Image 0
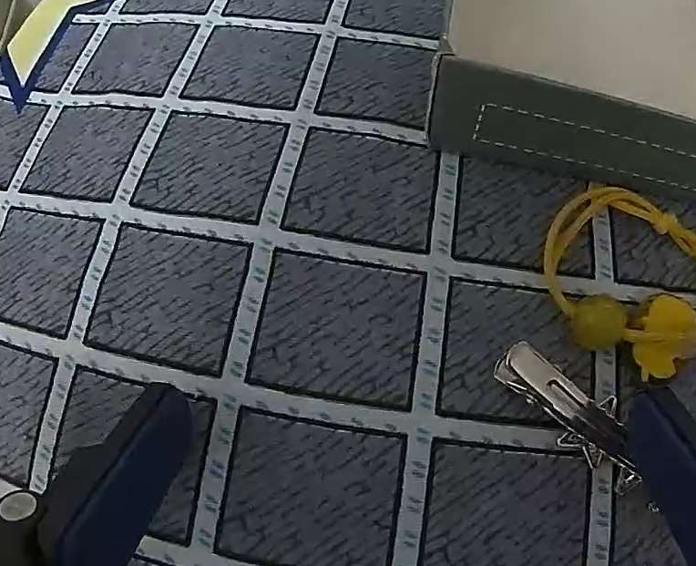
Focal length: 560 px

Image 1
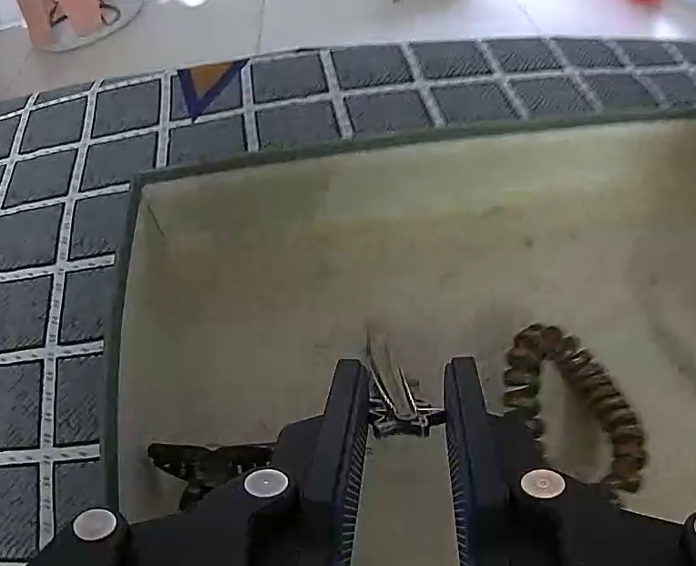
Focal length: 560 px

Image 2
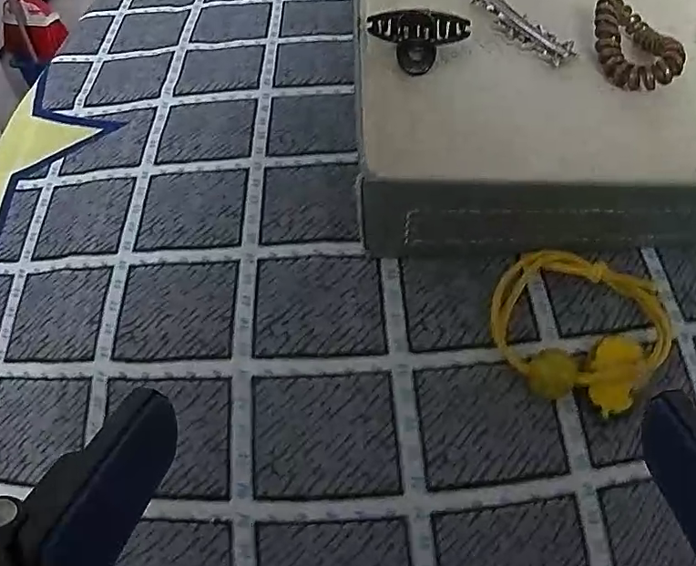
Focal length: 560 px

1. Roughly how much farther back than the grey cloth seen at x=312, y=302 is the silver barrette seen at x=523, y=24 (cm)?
5.7 cm
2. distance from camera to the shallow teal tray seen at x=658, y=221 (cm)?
15.2 cm
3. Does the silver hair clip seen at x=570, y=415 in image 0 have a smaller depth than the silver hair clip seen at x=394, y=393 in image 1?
yes
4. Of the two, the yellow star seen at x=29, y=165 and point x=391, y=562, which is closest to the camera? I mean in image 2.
point x=391, y=562
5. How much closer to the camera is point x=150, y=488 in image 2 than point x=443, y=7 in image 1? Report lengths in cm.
134.1 cm
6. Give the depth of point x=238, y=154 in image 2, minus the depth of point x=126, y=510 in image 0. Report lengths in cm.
11.2 cm
